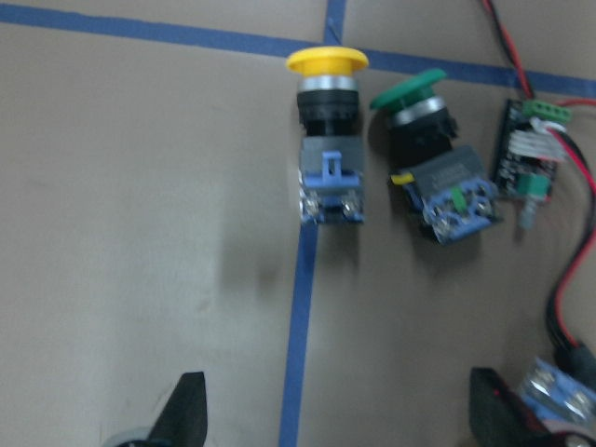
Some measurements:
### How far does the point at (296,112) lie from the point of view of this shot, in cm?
22.9 cm

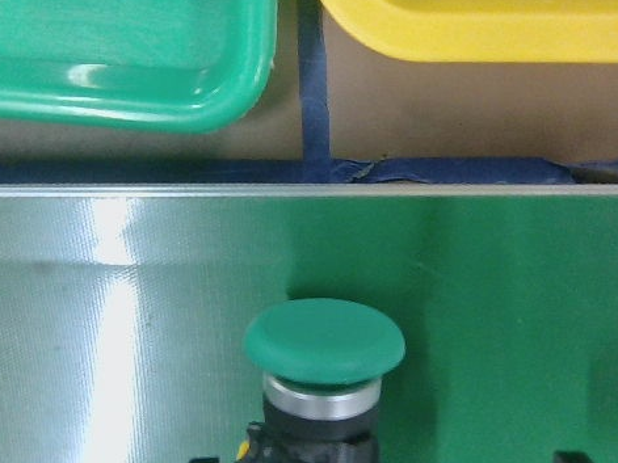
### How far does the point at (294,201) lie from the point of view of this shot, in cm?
16.1 cm

